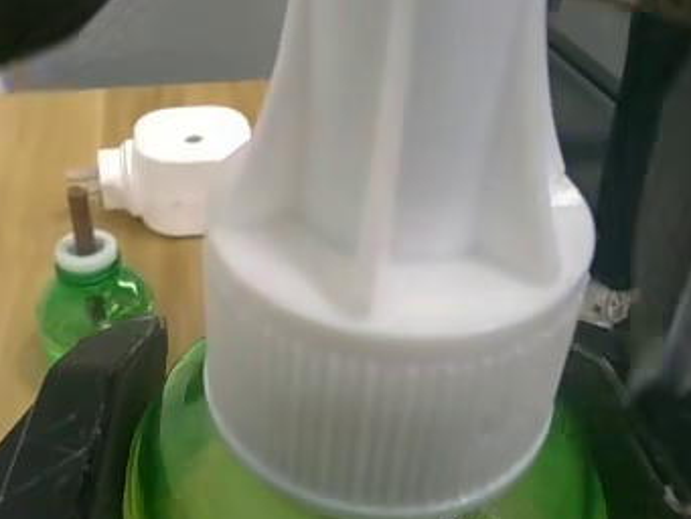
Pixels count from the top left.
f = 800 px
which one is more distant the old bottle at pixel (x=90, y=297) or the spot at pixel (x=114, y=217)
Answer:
The spot at pixel (x=114, y=217).
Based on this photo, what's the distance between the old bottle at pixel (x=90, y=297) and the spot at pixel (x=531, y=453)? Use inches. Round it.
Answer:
9 in.
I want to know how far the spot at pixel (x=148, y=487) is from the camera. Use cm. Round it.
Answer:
7 cm.
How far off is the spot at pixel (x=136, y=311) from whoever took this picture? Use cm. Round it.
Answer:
29 cm.
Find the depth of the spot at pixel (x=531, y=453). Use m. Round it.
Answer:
0.06 m.
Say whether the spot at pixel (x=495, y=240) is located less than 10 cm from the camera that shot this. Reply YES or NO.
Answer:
YES.
